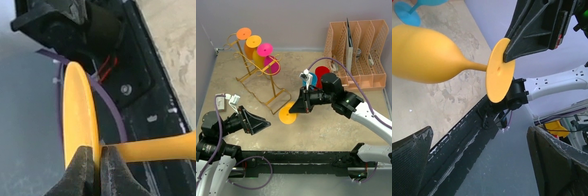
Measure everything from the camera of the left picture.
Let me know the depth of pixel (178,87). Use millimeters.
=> About 462 mm
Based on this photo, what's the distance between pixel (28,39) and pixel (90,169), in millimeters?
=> About 364 mm
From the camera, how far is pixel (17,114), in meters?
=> About 0.674 m
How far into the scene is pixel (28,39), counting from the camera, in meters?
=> About 0.463 m
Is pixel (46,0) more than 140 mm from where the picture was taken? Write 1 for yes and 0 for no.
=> 1
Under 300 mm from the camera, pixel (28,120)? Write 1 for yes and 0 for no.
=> 0
